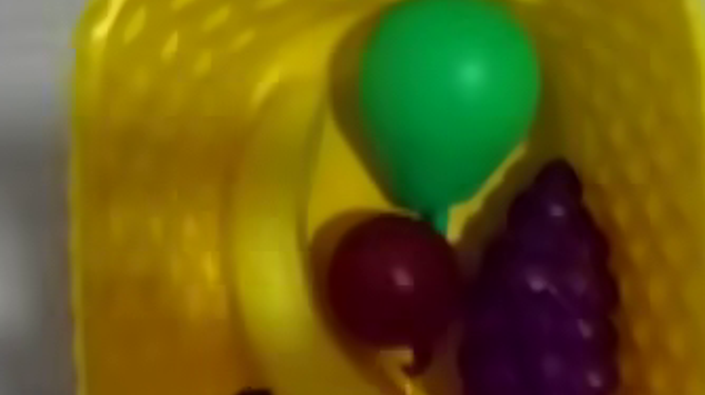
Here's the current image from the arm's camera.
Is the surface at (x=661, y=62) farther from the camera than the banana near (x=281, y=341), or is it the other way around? The banana near (x=281, y=341)
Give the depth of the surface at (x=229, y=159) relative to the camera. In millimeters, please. Approximately 307 mm
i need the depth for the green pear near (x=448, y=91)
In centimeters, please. Approximately 27.1 cm
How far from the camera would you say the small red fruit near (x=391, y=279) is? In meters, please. Approximately 0.285 m
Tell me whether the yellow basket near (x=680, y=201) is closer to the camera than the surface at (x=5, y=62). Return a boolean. True
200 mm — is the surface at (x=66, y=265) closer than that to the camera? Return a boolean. False
